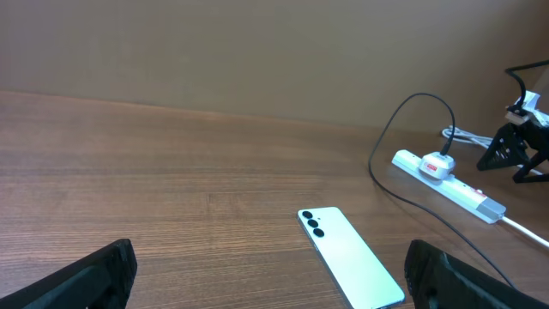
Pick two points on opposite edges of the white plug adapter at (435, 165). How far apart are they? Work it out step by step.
Actual size ≈ 4.4 cm
Opposite edges: (431, 176), (441, 155)
Size in the image = sqrt((441 - 431)^2 + (176 - 155)^2) = 23 px
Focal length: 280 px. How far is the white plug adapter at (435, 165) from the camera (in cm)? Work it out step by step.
Depth = focal length * actual size / size in the image = 280 * 4.4 / 23 = 53.6 cm
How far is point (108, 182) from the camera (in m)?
0.352
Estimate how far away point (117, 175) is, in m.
0.366
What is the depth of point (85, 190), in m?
0.330
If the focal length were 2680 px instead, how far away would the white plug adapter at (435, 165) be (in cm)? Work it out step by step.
Depth = focal length * actual size / size in the image = 2680 * 4.4 / 23 = 512.7 cm
